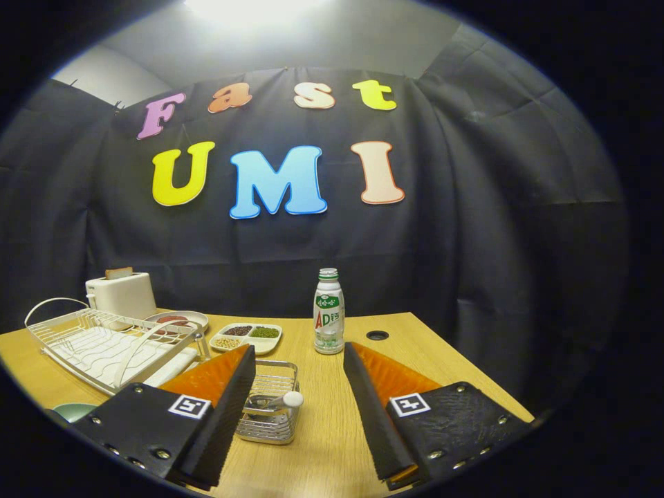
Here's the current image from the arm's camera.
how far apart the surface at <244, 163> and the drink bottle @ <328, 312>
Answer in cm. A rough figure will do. 69cm
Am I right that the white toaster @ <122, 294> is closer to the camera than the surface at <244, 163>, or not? yes
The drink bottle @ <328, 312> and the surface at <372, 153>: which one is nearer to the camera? the drink bottle @ <328, 312>
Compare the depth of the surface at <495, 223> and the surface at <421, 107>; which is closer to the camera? the surface at <495, 223>
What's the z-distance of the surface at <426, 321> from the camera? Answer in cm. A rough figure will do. 78cm
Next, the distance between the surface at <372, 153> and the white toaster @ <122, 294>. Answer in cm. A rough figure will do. 98cm
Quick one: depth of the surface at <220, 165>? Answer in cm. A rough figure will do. 74cm
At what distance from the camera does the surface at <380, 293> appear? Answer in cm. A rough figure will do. 77cm
